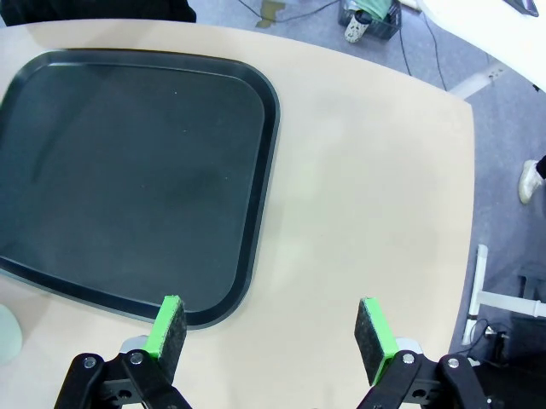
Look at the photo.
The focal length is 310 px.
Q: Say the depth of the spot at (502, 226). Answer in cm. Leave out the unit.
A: 127.6
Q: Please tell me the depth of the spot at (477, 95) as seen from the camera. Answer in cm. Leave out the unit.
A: 132.3
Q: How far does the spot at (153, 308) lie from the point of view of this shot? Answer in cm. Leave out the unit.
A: 26.6
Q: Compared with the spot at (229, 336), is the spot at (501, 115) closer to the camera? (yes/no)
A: no
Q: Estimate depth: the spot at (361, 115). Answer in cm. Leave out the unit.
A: 31.5
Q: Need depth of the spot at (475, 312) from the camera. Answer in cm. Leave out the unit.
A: 119.7
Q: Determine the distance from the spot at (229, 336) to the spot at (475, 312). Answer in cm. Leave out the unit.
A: 140.9
